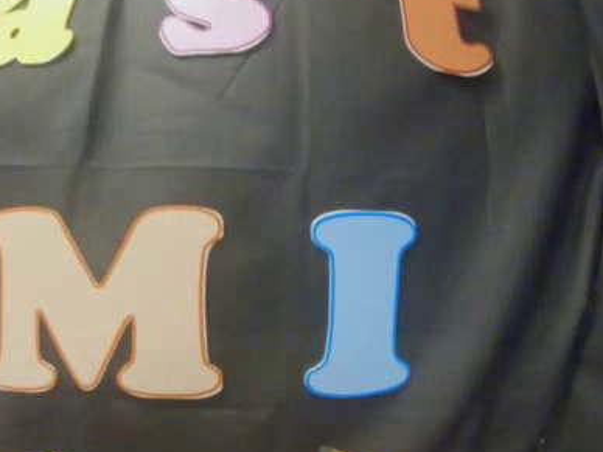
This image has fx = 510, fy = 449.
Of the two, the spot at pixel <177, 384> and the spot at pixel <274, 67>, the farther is the spot at pixel <274, 67>.
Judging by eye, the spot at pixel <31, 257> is 65.3 cm from the camera.
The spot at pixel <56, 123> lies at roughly 70.1 cm from the camera.
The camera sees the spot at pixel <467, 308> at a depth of 70.1 cm.
